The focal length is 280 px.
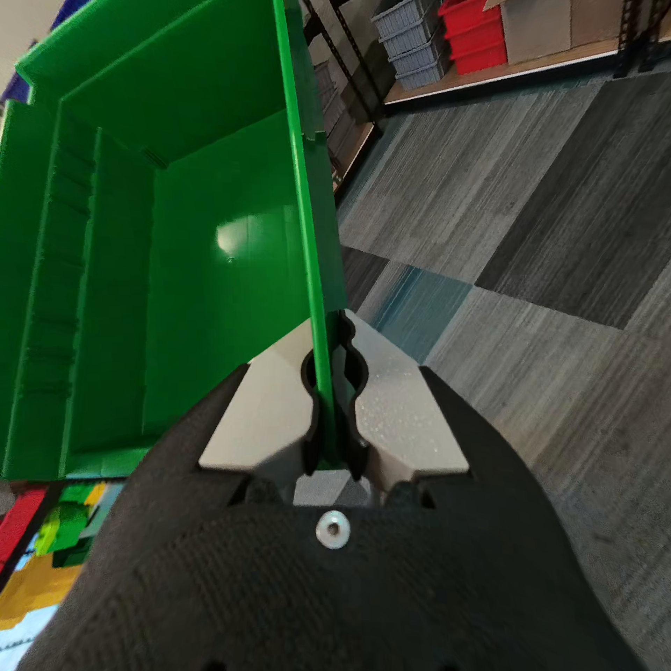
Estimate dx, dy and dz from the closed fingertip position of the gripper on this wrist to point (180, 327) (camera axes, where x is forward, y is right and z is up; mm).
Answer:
(81, -128, -8)

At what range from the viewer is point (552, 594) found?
4.3cm

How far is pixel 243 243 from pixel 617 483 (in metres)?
1.049

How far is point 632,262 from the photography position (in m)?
0.864

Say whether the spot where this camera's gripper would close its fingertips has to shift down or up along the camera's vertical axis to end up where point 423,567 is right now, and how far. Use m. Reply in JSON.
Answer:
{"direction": "down", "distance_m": 0.052}

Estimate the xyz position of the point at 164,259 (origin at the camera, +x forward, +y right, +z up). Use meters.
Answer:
(0.251, -0.152, 0.068)

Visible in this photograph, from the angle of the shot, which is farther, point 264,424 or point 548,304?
point 548,304

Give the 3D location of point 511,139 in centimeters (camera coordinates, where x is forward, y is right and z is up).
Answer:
(126.5, 79.2, 88.0)

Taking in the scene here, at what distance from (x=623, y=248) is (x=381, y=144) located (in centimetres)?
149.2

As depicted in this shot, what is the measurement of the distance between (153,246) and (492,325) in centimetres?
108.9

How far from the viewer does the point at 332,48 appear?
143.8 centimetres

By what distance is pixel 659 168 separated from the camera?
0.902 m

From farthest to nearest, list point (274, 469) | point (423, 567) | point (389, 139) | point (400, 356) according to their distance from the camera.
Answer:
point (389, 139)
point (400, 356)
point (274, 469)
point (423, 567)

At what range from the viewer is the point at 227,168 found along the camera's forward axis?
9.74 inches

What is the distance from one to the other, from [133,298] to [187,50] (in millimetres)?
187

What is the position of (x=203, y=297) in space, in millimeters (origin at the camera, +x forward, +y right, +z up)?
(232, -109, 31)

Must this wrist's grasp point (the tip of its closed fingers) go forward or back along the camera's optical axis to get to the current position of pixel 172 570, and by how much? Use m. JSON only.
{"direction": "back", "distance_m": 0.108}

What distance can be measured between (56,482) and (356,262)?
1963 mm

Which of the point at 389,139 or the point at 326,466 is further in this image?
the point at 389,139

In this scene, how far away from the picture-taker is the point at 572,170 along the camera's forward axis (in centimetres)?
106.3

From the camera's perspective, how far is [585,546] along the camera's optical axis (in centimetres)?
72.3

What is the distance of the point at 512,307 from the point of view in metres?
1.025

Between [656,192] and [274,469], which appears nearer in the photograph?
[274,469]

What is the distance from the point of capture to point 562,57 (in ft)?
3.740

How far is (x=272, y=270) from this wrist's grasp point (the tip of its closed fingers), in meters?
0.088

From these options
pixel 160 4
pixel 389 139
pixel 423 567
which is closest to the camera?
pixel 423 567

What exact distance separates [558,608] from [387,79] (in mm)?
2572
